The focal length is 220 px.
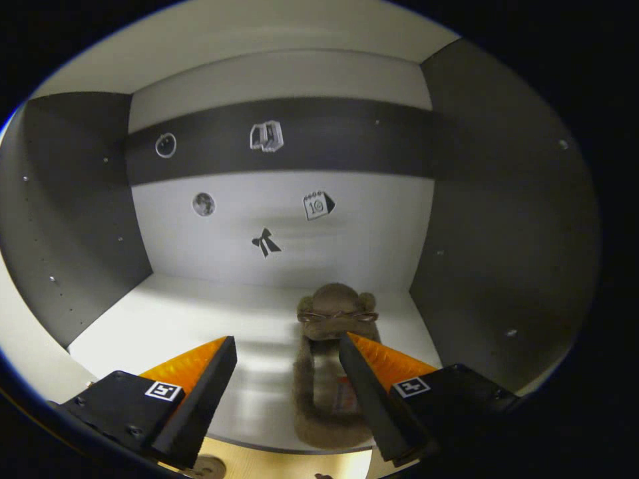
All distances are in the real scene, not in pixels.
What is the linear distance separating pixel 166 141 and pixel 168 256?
0.238 m

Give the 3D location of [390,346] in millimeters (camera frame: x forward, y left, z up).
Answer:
(231, -97, -152)

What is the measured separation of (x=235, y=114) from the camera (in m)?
0.230

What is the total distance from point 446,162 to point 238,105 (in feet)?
0.954

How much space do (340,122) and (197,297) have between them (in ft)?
1.217

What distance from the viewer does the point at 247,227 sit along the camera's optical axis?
29.9 centimetres

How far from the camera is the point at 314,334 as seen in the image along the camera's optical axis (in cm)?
16.0

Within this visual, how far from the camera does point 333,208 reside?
28.9 centimetres

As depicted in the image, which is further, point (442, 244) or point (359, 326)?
point (442, 244)

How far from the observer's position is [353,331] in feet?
0.540

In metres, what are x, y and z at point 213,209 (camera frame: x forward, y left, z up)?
(0.286, 0.157, 0.052)

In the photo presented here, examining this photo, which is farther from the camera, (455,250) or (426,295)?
(426,295)

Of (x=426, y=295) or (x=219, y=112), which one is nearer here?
(x=219, y=112)

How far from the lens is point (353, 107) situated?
232 mm

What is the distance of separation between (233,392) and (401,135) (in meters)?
0.406

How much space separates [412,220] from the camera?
295mm

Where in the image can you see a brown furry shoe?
[317,392]

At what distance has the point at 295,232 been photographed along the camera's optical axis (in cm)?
30.3
